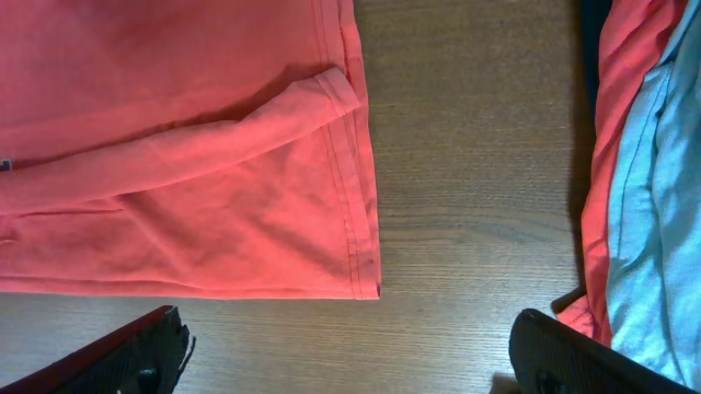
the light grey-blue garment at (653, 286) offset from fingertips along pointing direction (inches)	4.2
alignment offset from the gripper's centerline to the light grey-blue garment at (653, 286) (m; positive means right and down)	(0.190, 0.071)
